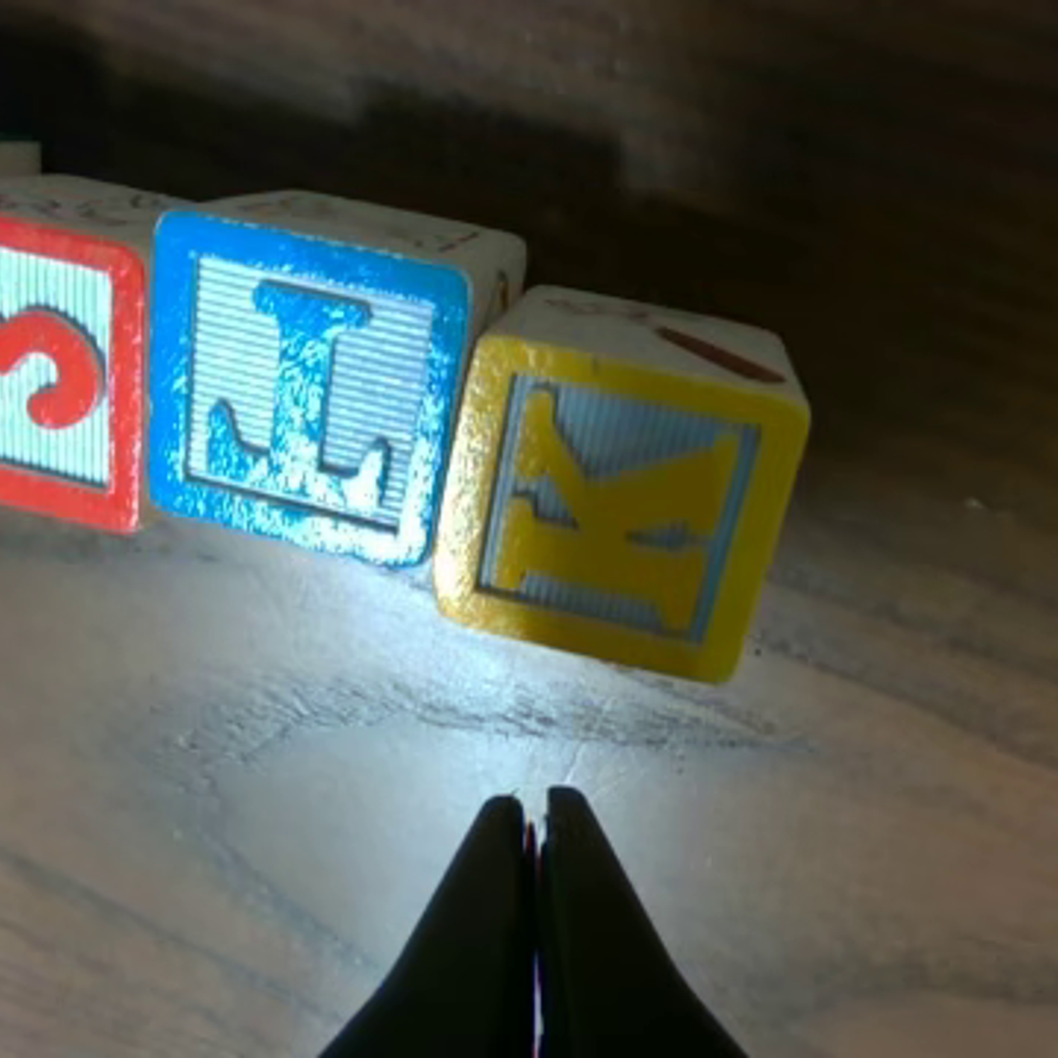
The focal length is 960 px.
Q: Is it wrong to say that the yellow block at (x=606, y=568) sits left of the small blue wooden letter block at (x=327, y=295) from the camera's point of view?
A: Yes
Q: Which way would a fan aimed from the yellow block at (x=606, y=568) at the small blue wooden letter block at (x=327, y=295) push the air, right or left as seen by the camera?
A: Left
